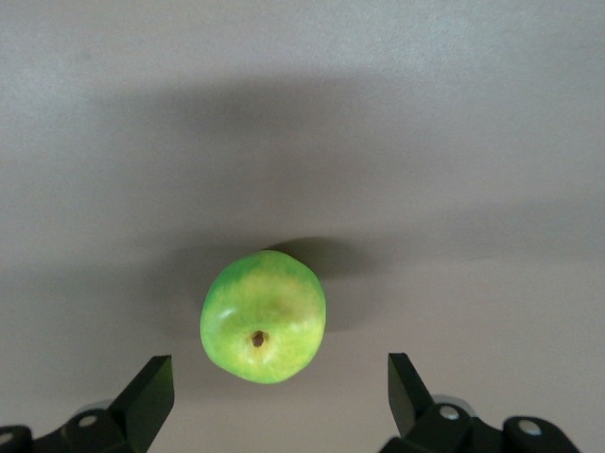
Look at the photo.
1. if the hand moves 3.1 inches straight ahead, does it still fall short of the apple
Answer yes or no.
No
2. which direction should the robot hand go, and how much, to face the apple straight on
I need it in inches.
0.5 inches left and 0.2 inches up in the tool frame.
